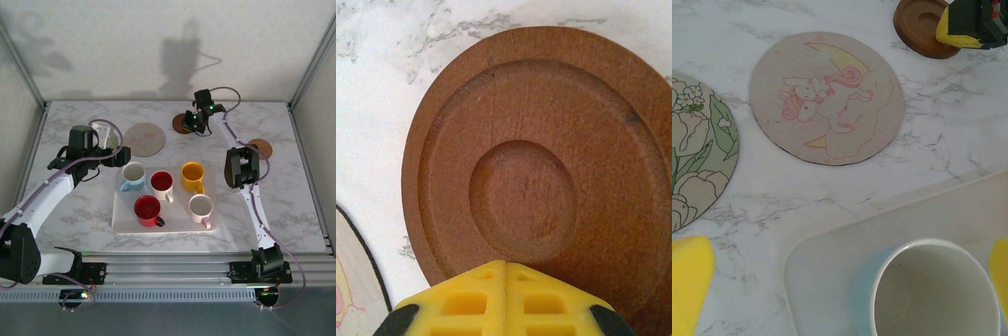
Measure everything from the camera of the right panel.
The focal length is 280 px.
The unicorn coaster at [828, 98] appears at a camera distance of 31.4 centimeters.
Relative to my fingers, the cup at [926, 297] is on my right.
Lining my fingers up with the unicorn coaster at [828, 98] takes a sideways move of 2.8 centimeters left.
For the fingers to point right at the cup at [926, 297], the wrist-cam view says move down.
